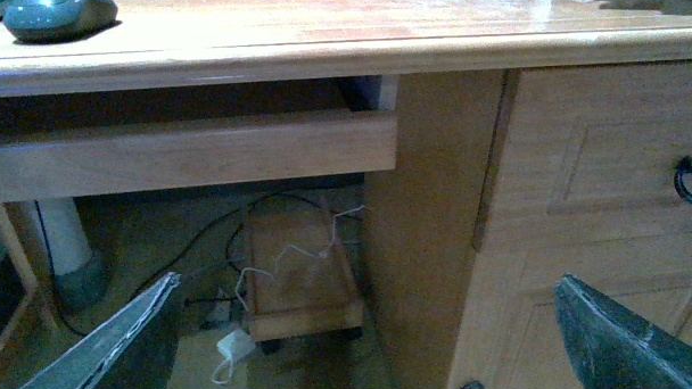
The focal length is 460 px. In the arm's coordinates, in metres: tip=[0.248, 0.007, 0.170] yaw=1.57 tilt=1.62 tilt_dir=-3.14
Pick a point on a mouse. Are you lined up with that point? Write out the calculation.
Mouse: pixel (59, 11)
Spot straight below the gripper: (363, 326)
Error right in the image ≈ -0.202 m
Error up in the image ≈ 0.264 m
Image right, in the arm's axes = (cos(yaw), sin(yaw)) = (cos(1.57), sin(1.57)) = (0.001, 1.000)
Image up, in the arm's axes = (-sin(yaw), cos(yaw)) = (-1.000, 0.001)
Move = error right × image right + error up × image up = -0.202 × (0.001, 1.000) + 0.264 × (-1.000, 0.001) = (-0.264, -0.202) m
Goal = tip + move = (0.248, 0.007) + (-0.264, -0.202) = (-0.016, -0.195) m
Distance to move = √((-0.264)² + (-0.202)²) = 0.332 m
Lined up (within 0.02 m)? 0.332 ≥ 0.02, so no
